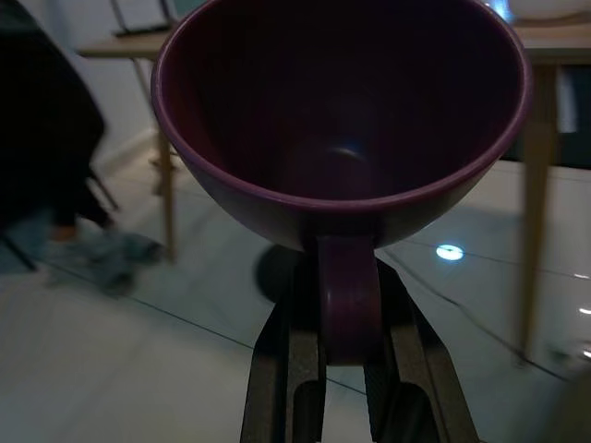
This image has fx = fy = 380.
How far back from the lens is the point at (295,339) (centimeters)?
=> Roughly 6.9 cm
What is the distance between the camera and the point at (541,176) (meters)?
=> Roughly 0.689 m
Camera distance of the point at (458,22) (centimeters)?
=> Roughly 9.7 cm
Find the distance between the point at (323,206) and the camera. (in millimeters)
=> Roughly 65 mm
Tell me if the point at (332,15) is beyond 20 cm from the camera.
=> Nope
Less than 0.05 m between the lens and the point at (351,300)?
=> Nope
